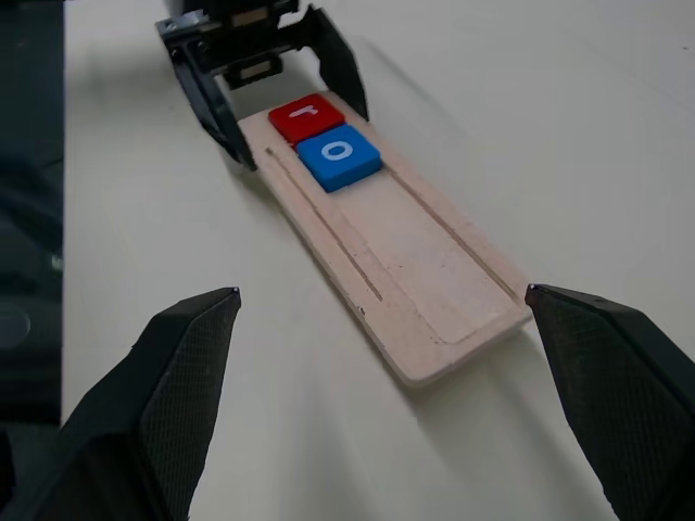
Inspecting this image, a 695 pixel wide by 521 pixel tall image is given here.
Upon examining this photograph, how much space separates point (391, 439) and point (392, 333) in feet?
0.131

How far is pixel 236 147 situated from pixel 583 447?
7.49 inches

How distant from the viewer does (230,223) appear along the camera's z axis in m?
0.228

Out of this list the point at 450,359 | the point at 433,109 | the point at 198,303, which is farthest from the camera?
the point at 433,109

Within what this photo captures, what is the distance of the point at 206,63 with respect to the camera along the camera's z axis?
220 mm

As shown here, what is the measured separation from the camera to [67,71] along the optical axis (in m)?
0.320

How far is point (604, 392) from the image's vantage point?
0.242ft

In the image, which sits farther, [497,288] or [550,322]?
[497,288]

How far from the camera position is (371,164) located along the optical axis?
210mm

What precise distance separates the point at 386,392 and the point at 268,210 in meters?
0.116

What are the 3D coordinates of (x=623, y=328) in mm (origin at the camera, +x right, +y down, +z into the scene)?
(47, 11, 71)

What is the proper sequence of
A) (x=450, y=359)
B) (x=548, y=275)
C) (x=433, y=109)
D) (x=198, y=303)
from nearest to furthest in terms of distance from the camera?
(x=198, y=303) → (x=450, y=359) → (x=548, y=275) → (x=433, y=109)

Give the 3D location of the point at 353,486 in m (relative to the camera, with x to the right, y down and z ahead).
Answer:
(0.004, 0.082, 0.154)

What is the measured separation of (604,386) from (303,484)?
0.119 m

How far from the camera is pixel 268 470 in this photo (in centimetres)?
16.0

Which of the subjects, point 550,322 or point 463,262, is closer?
point 550,322

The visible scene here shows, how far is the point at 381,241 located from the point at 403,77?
0.161 m

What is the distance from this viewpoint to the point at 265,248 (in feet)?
0.716

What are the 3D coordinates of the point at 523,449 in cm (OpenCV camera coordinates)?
(6.8, 7.1, 16.0)

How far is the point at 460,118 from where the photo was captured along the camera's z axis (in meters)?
0.269

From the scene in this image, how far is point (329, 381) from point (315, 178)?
0.315 ft

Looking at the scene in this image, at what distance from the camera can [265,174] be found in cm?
21.7

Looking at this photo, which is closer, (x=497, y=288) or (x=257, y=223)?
(x=497, y=288)
